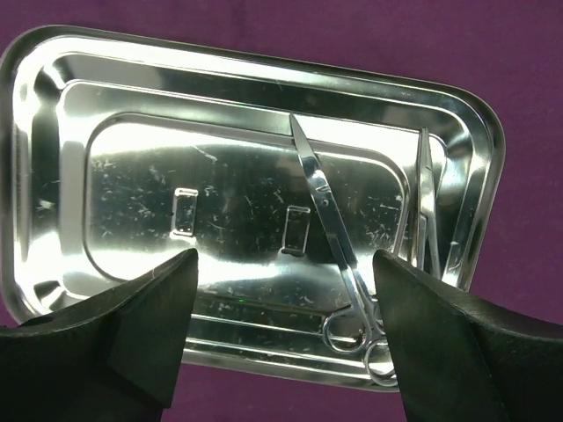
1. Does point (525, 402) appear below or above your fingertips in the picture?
Below
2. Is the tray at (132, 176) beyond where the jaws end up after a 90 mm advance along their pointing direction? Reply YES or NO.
NO
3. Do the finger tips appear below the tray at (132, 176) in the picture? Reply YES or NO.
YES
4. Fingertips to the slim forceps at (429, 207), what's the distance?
80 mm
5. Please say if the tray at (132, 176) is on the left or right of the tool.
Left
